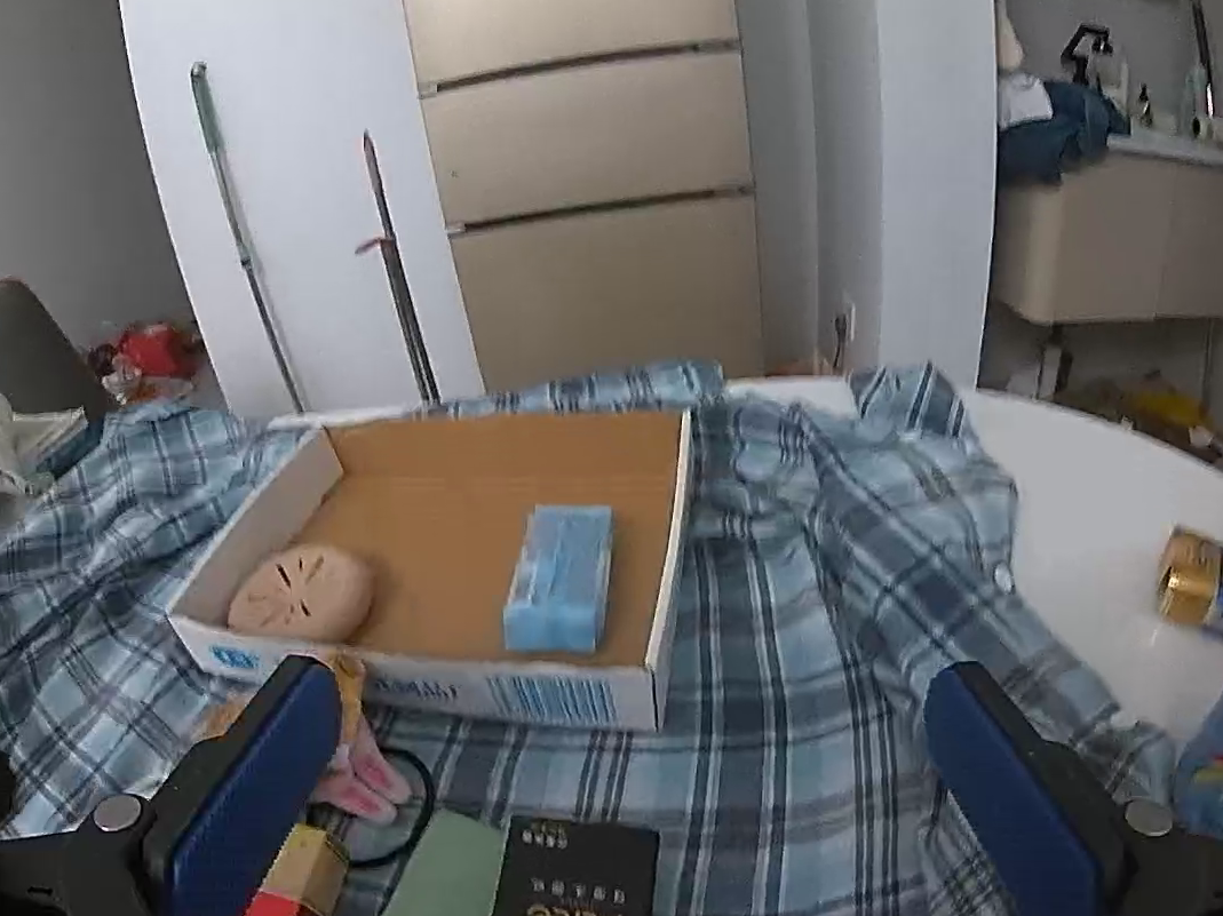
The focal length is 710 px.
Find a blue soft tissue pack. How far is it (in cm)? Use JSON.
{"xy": [562, 573], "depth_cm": 31.4}
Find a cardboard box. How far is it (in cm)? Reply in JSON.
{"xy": [435, 500], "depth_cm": 41.4}
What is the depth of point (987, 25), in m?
0.972
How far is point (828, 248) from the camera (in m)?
1.581
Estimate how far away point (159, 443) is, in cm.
48.4
